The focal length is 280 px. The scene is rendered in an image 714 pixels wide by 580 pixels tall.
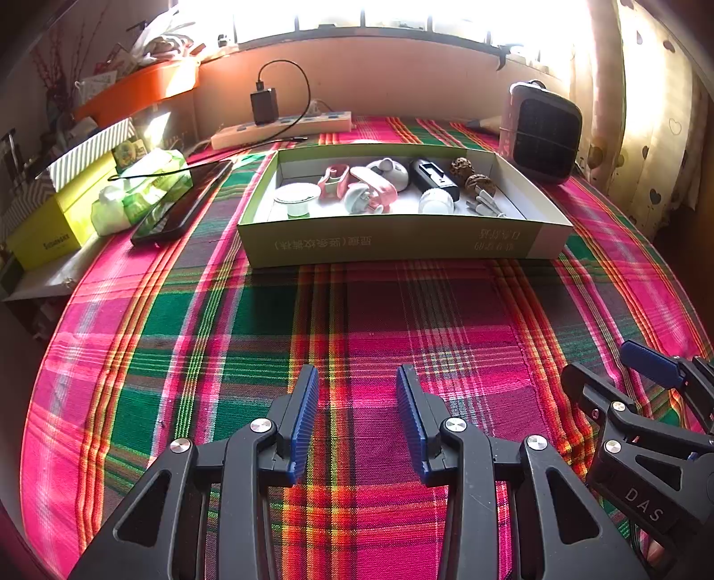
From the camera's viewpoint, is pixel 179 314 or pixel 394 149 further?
pixel 394 149

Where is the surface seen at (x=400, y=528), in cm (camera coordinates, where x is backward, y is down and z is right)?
(-8.3, 9.1, 1.8)

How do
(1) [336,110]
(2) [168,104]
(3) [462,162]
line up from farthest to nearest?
(1) [336,110] > (2) [168,104] > (3) [462,162]

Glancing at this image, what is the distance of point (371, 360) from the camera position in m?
0.135

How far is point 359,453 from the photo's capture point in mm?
106

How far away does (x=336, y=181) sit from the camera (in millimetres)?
230

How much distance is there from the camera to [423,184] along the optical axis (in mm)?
231

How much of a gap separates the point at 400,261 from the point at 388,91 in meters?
0.506

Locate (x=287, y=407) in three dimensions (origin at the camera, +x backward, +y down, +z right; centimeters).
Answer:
(-8.8, 3.6, -2.4)

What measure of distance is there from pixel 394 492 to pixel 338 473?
0.025 metres

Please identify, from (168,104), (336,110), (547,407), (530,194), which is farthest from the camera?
(336,110)

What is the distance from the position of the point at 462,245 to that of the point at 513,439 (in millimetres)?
123

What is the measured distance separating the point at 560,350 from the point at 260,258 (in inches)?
7.80

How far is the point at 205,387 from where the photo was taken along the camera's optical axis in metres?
0.124

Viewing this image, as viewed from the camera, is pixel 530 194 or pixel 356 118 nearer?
pixel 530 194

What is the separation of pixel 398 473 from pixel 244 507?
0.241ft

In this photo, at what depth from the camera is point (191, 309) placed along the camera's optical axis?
15.8 centimetres

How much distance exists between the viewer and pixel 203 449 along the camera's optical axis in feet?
0.221

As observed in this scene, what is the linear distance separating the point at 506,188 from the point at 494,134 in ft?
1.057

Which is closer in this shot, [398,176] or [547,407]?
[547,407]

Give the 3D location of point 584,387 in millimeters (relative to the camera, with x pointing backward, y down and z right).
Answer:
(-97, 42, 113)

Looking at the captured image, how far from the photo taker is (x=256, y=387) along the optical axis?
0.125 metres

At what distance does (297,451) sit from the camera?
0.072m
